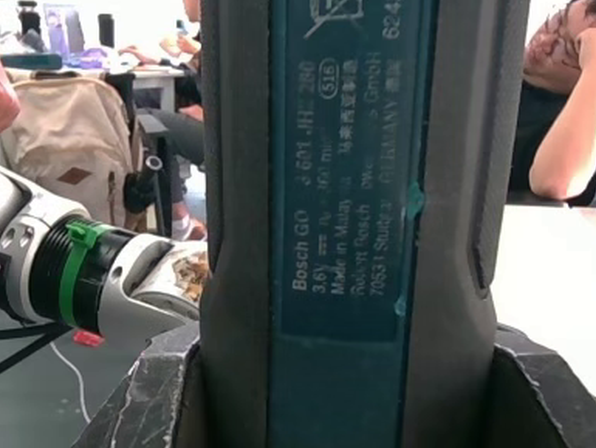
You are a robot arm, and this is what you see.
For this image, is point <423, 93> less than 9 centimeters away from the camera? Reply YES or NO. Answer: YES
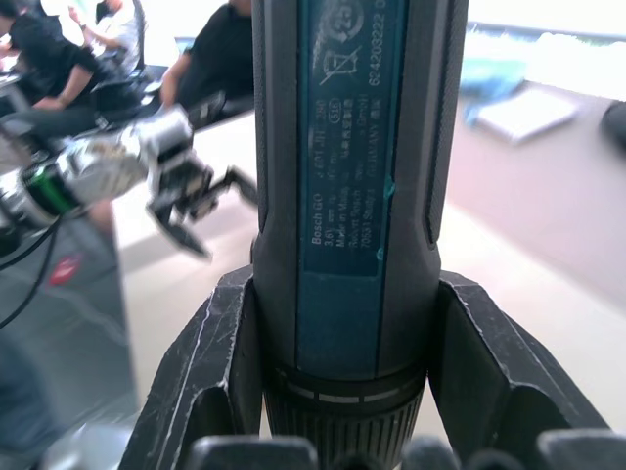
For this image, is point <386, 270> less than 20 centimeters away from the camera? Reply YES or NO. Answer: YES
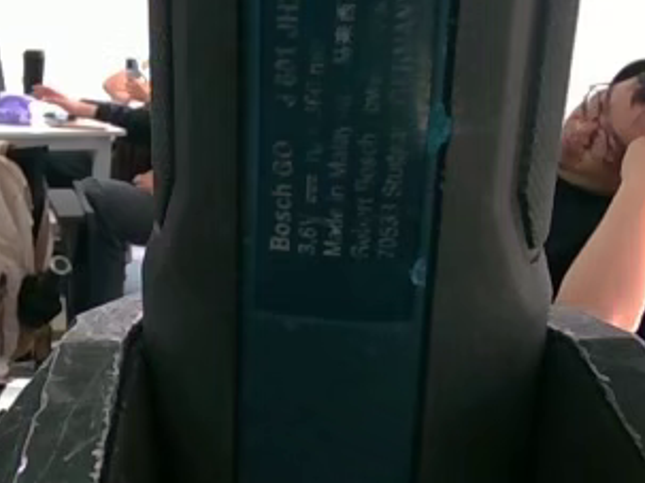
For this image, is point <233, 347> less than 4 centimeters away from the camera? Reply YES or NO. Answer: NO
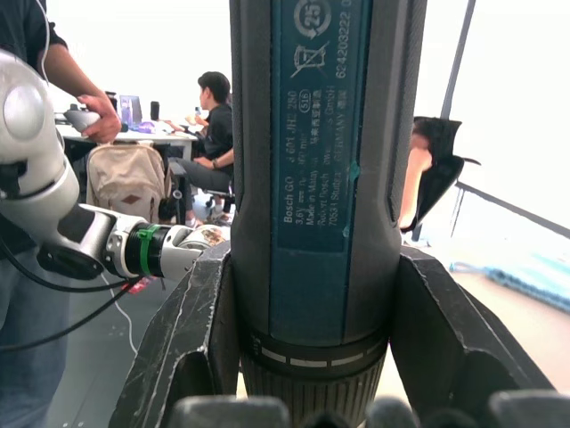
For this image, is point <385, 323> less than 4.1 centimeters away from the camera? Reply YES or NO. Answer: NO
